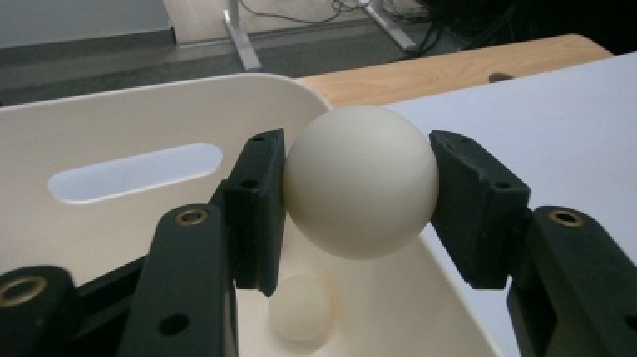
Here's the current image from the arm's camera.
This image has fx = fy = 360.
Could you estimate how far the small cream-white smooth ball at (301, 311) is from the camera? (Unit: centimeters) 24.9 centimeters
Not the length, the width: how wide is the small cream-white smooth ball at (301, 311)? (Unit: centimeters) 4.2 centimeters
